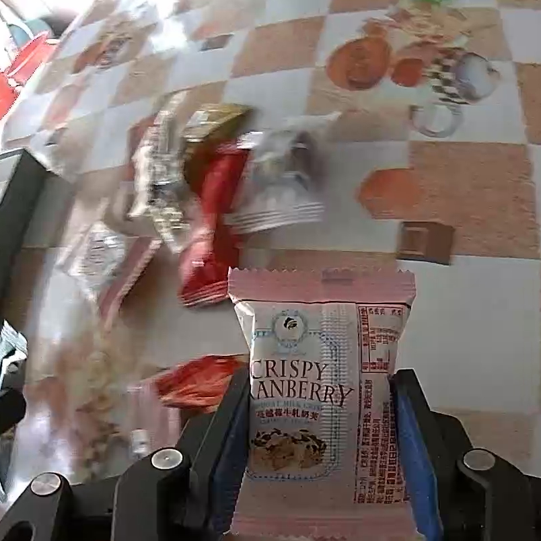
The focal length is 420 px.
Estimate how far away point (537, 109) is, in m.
0.194
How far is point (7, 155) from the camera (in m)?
0.283
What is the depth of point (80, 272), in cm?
21.5
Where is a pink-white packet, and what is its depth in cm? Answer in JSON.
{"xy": [321, 332], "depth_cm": 11.0}
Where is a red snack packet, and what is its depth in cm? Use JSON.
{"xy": [205, 262], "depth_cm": 19.1}
